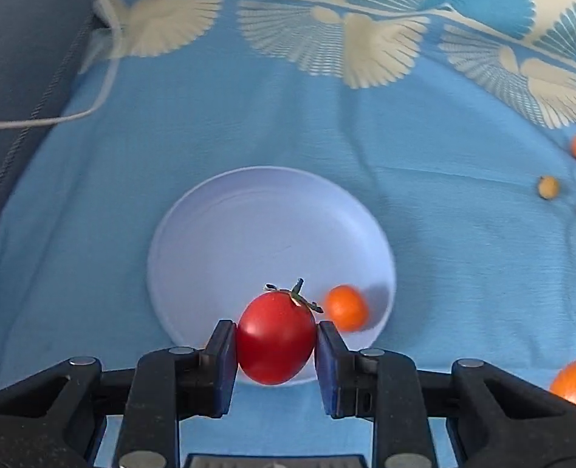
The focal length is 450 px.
Report the depth value at the blue patterned cloth @ (443, 155). Measure in inches.
Answer:
18.3 inches.
Is the red cherry tomato @ (276, 337) located more distant from the camera compared to the pale blue plate @ (254, 236)? True or false?
Answer:
False.
Report the depth value at the small orange fruit @ (345, 306). Measure in inches.
Answer:
12.9 inches.
What distance separates pixel (325, 270) from the camera, in inches?
Answer:
14.7 inches.
